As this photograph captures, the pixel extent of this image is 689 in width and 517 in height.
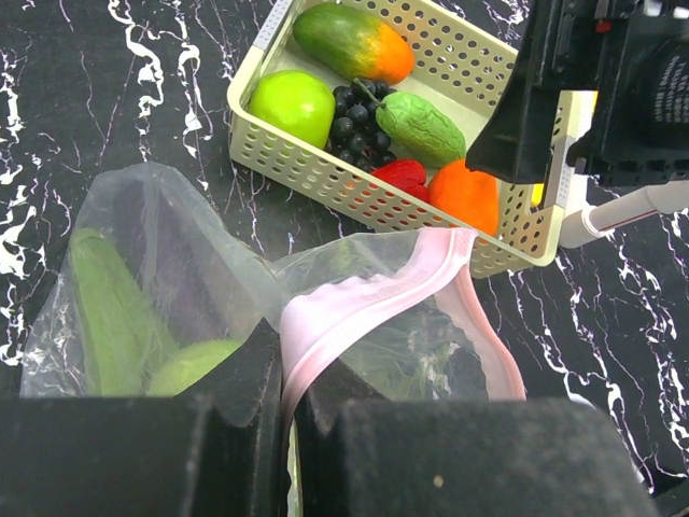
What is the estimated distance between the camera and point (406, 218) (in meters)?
0.401

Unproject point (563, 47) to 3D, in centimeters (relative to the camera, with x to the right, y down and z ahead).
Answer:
(11.2, -10.8, 25.1)

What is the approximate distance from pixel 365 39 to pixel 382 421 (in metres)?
0.458

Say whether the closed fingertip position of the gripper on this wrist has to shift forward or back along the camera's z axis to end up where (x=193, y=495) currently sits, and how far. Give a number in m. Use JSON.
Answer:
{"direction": "back", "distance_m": 0.116}

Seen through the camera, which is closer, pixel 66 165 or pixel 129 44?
pixel 66 165

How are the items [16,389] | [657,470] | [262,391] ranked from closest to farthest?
[262,391], [16,389], [657,470]

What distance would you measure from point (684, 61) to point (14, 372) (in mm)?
433

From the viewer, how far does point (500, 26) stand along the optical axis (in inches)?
23.66

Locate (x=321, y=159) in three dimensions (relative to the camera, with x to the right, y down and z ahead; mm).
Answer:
(-18, -75, 358)

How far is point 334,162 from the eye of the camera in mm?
356

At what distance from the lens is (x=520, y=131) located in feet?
0.880

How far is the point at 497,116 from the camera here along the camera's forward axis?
0.303 metres

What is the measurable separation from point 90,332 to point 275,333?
26.5 centimetres

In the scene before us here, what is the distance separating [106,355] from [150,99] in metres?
0.230

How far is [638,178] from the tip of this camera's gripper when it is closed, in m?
0.231

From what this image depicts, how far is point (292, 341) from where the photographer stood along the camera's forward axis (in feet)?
0.335

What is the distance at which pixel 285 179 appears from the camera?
407 mm

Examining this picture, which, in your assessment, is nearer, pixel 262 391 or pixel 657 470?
pixel 262 391

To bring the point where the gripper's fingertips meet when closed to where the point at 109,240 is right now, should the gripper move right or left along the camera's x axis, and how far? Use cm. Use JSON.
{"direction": "left", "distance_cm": 16.6}

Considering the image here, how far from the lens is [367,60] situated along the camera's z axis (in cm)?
44.0

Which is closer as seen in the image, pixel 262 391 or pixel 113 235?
pixel 262 391

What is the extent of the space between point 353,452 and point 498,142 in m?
0.302

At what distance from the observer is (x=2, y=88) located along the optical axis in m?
0.357

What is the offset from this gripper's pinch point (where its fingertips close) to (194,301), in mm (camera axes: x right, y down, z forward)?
(-91, 12, 182)

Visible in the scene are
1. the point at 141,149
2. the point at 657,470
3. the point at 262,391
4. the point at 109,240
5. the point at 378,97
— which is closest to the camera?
the point at 262,391

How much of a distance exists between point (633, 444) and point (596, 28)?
1.341 feet

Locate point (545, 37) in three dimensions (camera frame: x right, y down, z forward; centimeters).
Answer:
(10.2, -11.3, 24.9)
